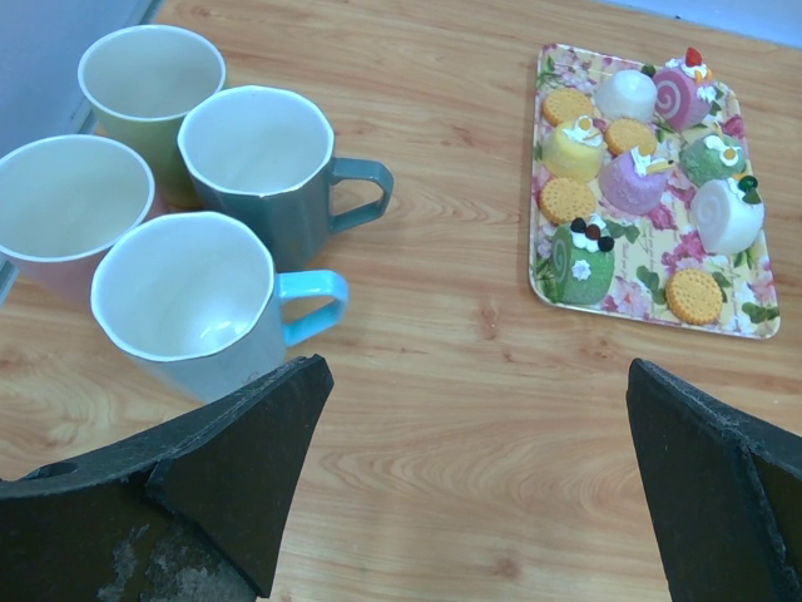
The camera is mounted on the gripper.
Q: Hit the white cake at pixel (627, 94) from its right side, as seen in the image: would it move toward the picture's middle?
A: yes
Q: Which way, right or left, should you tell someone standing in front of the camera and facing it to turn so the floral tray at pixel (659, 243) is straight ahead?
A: left
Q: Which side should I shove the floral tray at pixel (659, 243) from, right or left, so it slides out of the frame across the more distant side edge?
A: right
